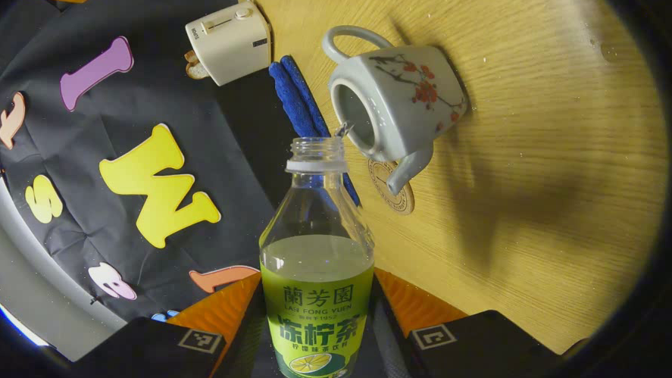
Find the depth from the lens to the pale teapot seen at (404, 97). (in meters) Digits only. 0.099
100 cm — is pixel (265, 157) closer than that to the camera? yes
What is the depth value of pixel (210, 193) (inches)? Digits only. 23.1
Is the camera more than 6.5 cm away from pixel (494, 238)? yes
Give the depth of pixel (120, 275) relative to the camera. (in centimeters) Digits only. 59.2
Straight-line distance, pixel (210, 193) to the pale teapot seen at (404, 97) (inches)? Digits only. 24.1
